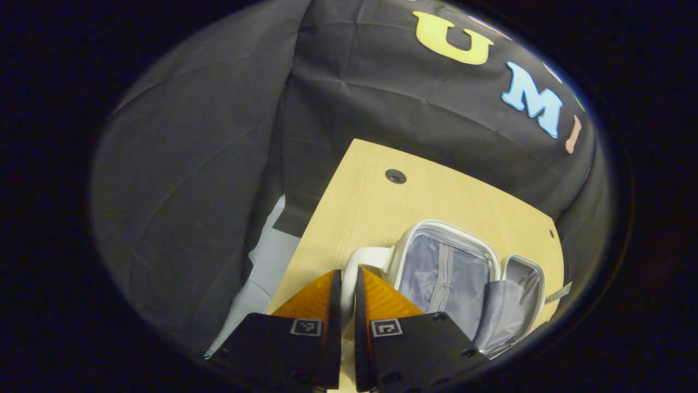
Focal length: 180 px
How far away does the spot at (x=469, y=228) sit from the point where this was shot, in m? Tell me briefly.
The spot at (x=469, y=228) appears at a camera distance of 0.379 m.
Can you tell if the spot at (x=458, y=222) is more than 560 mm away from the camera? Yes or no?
No
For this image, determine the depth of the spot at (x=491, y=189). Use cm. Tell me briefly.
The spot at (x=491, y=189) has a depth from the camera of 53.1 cm.
